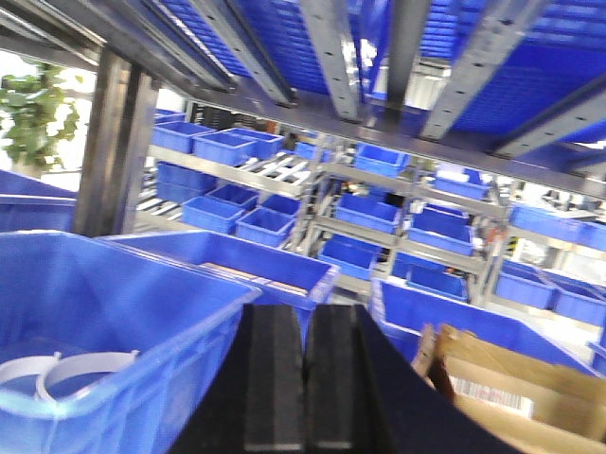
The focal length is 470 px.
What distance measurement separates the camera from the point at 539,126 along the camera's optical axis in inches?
26.11

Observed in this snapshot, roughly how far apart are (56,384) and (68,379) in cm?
1.3

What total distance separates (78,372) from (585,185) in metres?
0.881

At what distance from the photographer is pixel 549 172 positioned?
0.891 metres

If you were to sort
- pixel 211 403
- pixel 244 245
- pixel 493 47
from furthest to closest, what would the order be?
pixel 244 245 > pixel 493 47 > pixel 211 403

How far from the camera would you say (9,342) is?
0.607 m

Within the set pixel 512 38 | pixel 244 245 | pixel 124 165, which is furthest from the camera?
pixel 244 245

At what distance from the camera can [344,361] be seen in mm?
92

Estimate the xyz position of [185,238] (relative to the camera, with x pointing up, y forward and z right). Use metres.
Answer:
(-0.055, 0.964, -0.250)

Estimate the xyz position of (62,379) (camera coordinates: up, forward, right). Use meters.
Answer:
(-0.186, 0.524, -0.271)

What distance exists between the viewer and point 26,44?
99.2 cm

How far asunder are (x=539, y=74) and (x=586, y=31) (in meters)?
0.114

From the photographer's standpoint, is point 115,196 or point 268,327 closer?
point 268,327

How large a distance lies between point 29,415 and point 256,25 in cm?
54.7

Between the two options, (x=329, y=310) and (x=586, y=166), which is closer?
(x=329, y=310)

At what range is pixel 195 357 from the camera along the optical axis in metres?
0.419

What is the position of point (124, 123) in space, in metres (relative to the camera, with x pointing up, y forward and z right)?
(0.169, 0.900, -0.348)

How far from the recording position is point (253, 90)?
3.115ft

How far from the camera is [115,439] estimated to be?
0.300 metres

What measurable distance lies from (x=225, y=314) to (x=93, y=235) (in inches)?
22.51

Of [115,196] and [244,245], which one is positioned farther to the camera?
[244,245]

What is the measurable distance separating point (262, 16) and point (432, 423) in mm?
598

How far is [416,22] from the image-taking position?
0.527 m
